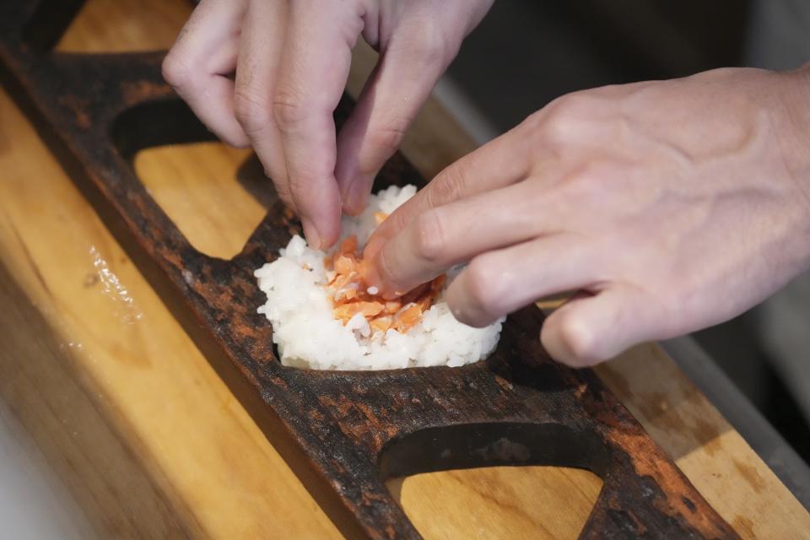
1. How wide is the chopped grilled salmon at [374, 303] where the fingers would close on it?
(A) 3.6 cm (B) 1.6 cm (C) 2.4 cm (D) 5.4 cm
A
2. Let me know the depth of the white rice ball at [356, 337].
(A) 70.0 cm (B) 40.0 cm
B
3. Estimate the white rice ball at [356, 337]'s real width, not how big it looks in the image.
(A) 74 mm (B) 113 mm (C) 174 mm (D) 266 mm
A
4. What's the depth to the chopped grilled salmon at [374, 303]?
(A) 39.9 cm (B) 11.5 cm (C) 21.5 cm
A
